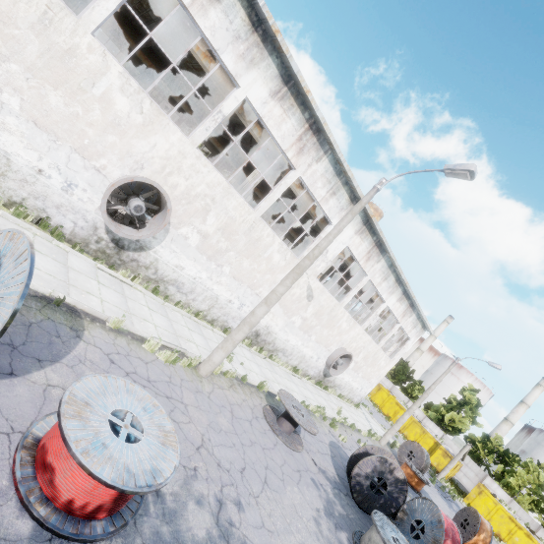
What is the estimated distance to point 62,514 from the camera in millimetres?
4222

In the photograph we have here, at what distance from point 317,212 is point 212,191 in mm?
8822

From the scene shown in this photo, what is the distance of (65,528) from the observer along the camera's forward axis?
4.13m

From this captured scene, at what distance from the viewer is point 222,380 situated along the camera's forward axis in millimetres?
11507

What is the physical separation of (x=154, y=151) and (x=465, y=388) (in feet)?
167

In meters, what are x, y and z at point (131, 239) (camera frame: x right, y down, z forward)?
(-5.20, -1.23, 11.79)

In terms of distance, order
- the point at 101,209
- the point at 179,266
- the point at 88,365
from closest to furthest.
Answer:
the point at 88,365, the point at 101,209, the point at 179,266

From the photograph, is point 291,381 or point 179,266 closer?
point 179,266

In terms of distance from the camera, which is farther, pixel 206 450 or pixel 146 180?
pixel 146 180

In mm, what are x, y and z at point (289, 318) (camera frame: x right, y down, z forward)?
(1072, 2684, 18597)

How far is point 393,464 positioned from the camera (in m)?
11.6

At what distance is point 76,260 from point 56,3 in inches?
270

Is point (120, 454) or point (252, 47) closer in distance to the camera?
point (120, 454)

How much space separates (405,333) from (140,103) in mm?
26619

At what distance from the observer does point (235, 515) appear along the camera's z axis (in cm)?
662

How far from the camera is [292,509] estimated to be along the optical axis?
838 centimetres

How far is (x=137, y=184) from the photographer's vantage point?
11.2 metres

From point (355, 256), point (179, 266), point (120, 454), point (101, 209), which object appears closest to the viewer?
point (120, 454)

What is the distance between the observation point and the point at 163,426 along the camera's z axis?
564cm

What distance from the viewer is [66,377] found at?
6.15 metres

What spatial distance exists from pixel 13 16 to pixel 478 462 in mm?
57204

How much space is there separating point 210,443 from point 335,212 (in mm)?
12118

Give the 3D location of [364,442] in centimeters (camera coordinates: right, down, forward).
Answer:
(595, 1084, 2035)
